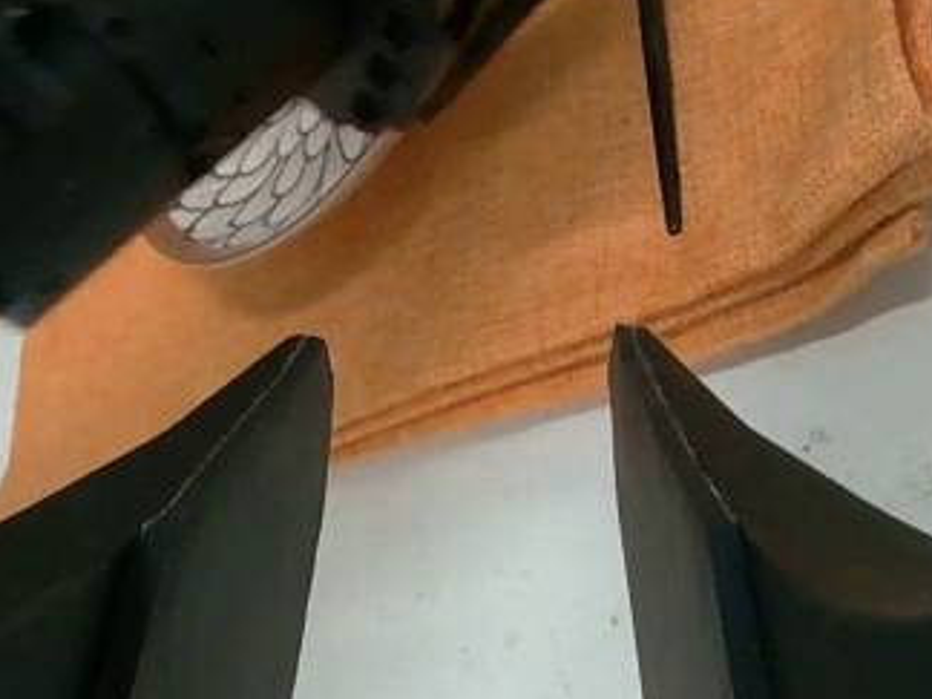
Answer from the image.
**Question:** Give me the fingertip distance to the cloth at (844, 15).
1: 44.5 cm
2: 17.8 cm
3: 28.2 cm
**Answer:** 2

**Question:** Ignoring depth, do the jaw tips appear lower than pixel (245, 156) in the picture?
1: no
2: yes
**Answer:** 2

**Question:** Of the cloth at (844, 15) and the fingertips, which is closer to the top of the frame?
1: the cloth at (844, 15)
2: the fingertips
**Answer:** 1

